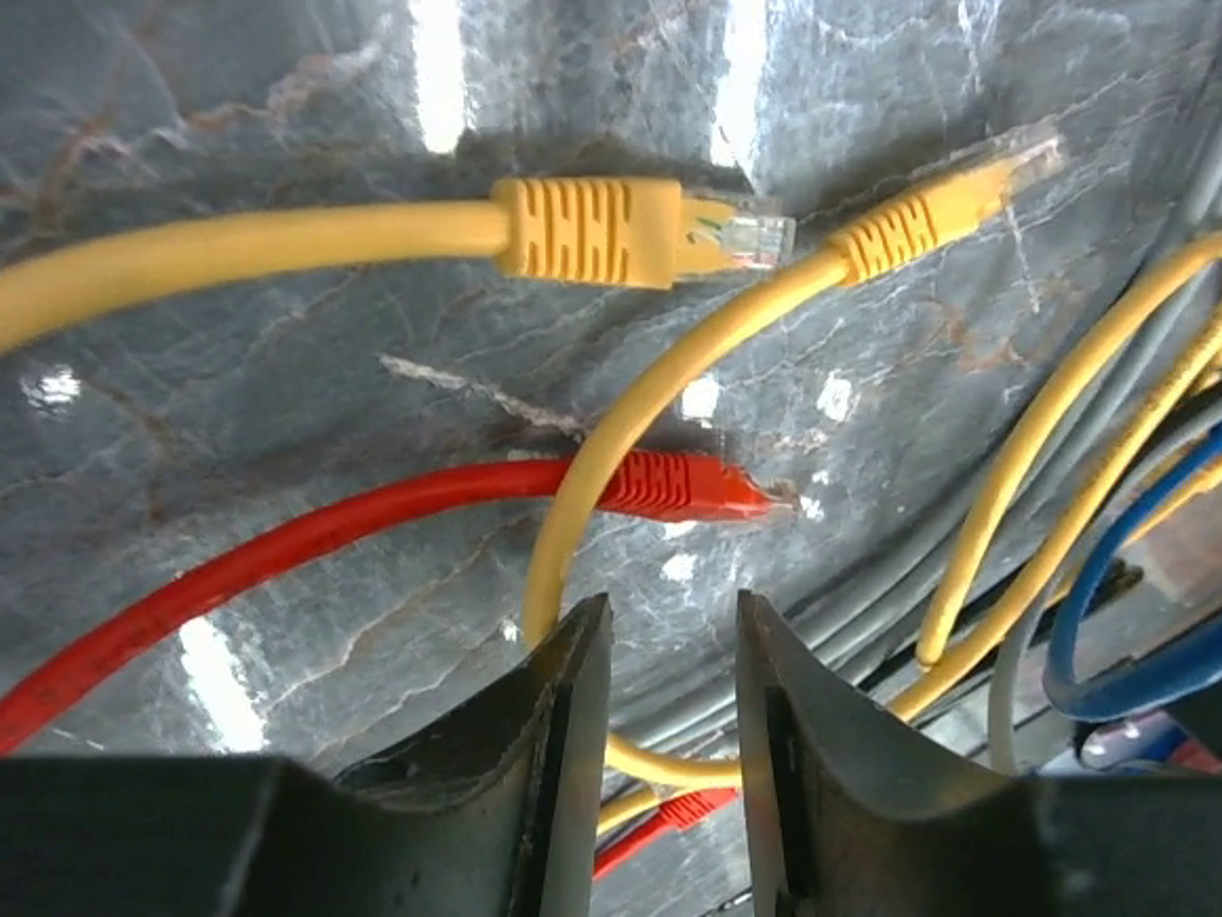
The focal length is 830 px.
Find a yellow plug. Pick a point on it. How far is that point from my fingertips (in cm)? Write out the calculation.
Where the fingertips would meet: pixel (670, 612), depth ≈ 14.9 cm
Yellow plug: pixel (637, 232), depth ≈ 10.4 cm
Forward = object depth − fingertip depth = 10.4 − 14.9 = -4.5 cm
Right of the fingertips ≈ -0.4 cm
Down from the fingertips ≈ -5.3 cm
Distance = √(forward² + right² + down²) = √((-4.5)² + (-0.4)² + (-5.3)²) = 7.0 cm
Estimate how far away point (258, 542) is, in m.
0.110
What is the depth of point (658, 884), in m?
0.312
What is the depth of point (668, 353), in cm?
12.5
